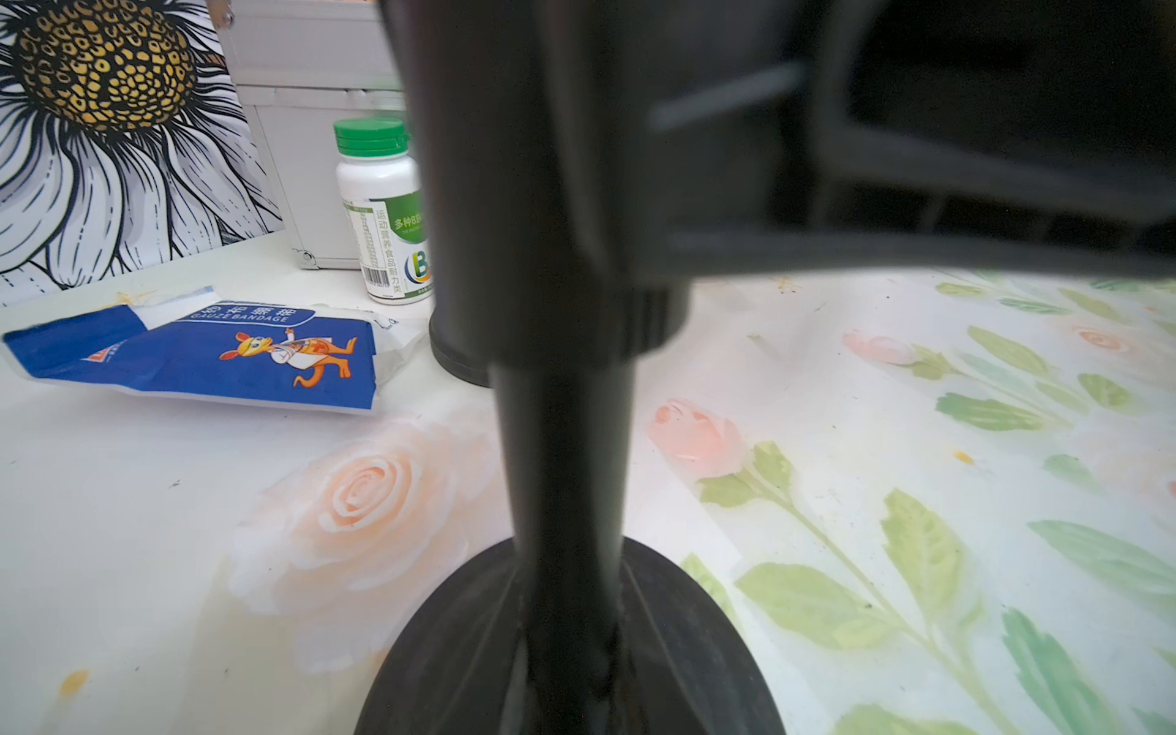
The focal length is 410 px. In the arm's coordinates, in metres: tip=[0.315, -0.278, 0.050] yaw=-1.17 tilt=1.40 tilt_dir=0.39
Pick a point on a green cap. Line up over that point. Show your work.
Green cap: pixel (372, 138)
Where the gripper would land: (568, 681)
Gap right in the picture ≈ -0.125 m
Gap up in the picture ≈ 0.228 m
Picture right, in the arm's axes = (cos(yaw), sin(yaw)) = (cos(-1.17), sin(-1.17)) = (0.390, -0.921)
Picture up, in the arm's axes = (-sin(yaw), cos(yaw)) = (0.921, 0.390)
Move = gap right × picture right + gap up × picture up = -0.125 × (0.390, -0.921) + 0.228 × (0.921, 0.390) = (0.161, 0.204) m
New position = tip + move = (0.315, -0.278) + (0.161, 0.204) = (0.476, -0.074) m
Length of the move = √(0.161² + 0.204²) = 0.260 m
Lined up to begin with (within 0.02 m)? 0.260 ≥ 0.02, so no
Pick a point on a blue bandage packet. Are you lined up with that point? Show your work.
Blue bandage packet: pixel (211, 356)
Where the gripper would land: (568, 681)
Gap right in the picture ≈ -0.169 m
Gap up in the picture ≈ 0.109 m
Picture right, in the arm's axes = (cos(yaw), sin(yaw)) = (cos(-1.17), sin(-1.17)) = (0.390, -0.921)
Picture up, in the arm's axes = (-sin(yaw), cos(yaw)) = (0.921, 0.390)
Move = gap right × picture right + gap up × picture up = -0.169 × (0.390, -0.921) + 0.109 × (0.921, 0.390) = (0.034, 0.198) m
New position = tip + move = (0.315, -0.278) + (0.034, 0.198) = (0.349, -0.080) m
Length of the move = √(0.034² + 0.198²) = 0.201 m
Lined up (within 0.02 m)? 0.201 ≥ 0.02, so no
